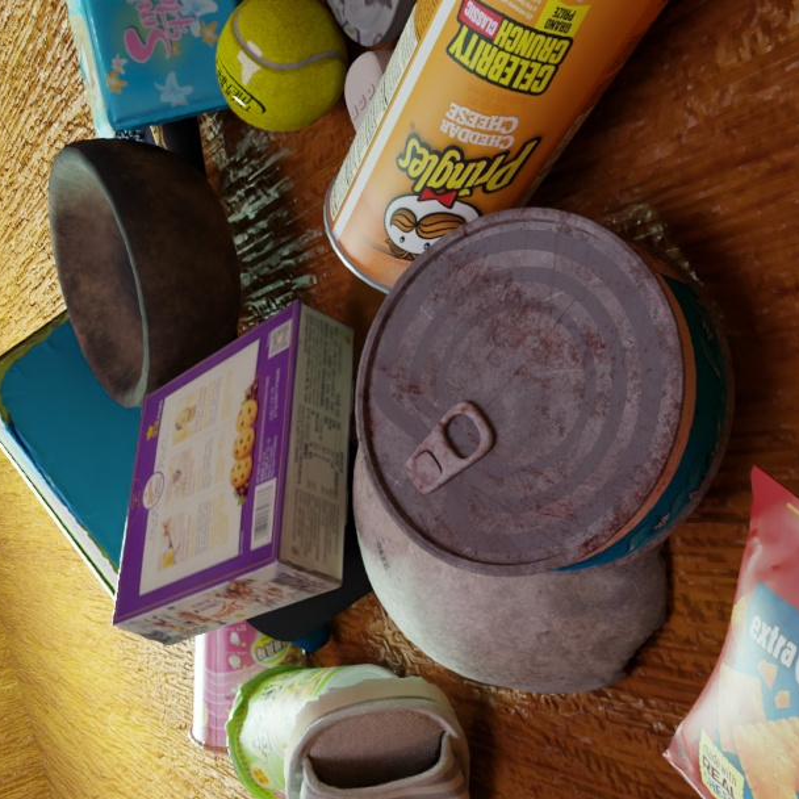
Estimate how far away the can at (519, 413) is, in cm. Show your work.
Edge pixels: (356, 392), (731, 392)
True size ≈ 13.7 cm
Size in pixels = 731 − 356 = 375 px
Focal length ≈ 1210 px
Distance = focal length × true size / size in pixels = 1210 × 13.7 / 375 = 44.2 cm
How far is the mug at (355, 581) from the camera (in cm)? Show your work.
Edge pixels: (354, 448), (252, 625)
True size ≈ 11.4 cm
Size in pixels = √((354 − 252)² + (625 − 448)²) = 204 px
Distance = focal length × true size / size in pixels = 1210 × 11.4 / 204 = 67.6 cm
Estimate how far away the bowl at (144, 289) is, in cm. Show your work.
Edge pixels: (74, 143), (141, 405)
True size ≈ 16.6 cm
Size in pixels = √((141 − 74)² + (405 − 143)²) = 270 px
Distance = focal length × true size / size in pixels = 1210 × 16.6 / 270 = 74.4 cm
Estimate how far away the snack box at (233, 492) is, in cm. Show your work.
Edge pixels: (265, 320), (244, 621)
True size ≈ 15.7 cm
Size in pixels = √((265 − 244)² + (621 − 320)²) = 302 px
Distance = focal length × true size / size in pixels = 1210 × 15.7 / 302 = 62.9 cm
